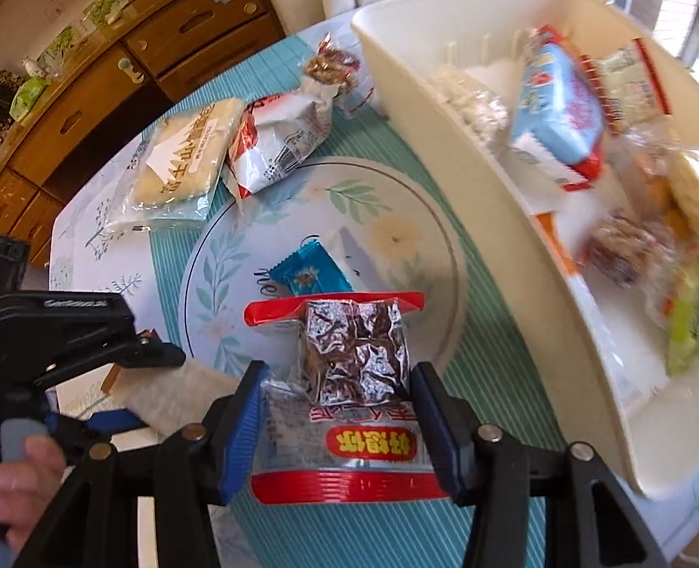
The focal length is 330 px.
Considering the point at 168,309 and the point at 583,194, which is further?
the point at 168,309

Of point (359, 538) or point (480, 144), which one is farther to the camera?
point (359, 538)

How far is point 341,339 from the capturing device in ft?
0.391

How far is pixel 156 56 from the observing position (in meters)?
0.543

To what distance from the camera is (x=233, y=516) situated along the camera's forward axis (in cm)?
17.3

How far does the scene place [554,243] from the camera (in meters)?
0.164

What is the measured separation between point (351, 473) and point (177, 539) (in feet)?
0.194

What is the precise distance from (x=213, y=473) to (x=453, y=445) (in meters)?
0.059

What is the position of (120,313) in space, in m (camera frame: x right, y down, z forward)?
(-0.112, 0.015, 0.133)

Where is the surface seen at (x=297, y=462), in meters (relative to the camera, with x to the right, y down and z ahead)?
(-0.016, 0.055, 0.090)

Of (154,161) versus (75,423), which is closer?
(75,423)

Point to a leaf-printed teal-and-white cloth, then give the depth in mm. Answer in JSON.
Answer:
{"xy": [285, 530], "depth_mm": 164}

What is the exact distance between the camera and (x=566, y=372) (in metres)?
0.117

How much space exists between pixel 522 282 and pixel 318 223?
5.49 inches

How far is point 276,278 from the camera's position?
204 mm

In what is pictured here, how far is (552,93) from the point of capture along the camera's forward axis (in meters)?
0.154

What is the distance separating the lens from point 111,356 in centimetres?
13.9

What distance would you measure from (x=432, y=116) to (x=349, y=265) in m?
0.105
